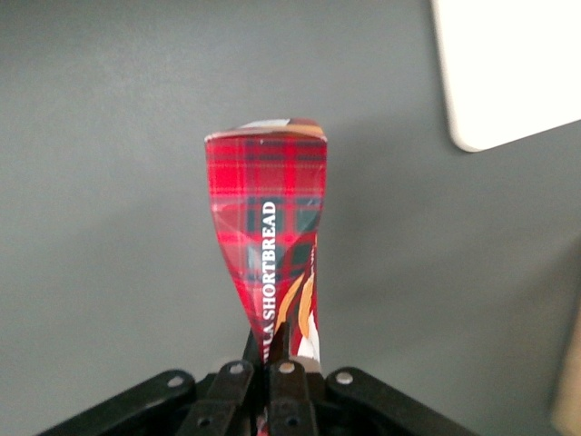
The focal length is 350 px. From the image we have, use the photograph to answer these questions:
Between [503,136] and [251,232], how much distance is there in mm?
421

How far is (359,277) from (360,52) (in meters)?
0.274

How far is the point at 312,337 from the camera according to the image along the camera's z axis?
15.9 centimetres

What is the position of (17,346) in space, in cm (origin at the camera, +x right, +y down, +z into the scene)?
(-34.7, 15.6, 44.1)

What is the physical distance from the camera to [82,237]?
1.343 feet

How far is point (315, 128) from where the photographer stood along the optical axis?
138mm

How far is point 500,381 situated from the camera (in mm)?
563

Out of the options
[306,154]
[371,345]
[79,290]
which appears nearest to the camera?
[306,154]

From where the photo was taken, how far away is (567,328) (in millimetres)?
546

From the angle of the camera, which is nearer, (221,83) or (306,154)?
(306,154)

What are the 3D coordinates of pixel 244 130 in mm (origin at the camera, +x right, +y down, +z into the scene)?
(-18, -35, 132)

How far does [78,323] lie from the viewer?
442 millimetres

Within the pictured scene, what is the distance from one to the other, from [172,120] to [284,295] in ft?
1.014

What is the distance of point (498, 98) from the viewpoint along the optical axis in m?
0.417

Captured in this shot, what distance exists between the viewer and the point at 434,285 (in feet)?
1.610

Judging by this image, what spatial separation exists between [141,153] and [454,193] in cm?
38.3

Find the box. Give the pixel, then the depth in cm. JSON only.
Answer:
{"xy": [269, 232], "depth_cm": 13.4}

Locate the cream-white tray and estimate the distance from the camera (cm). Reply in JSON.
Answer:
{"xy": [508, 67], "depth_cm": 40.6}

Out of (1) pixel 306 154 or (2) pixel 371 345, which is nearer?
(1) pixel 306 154
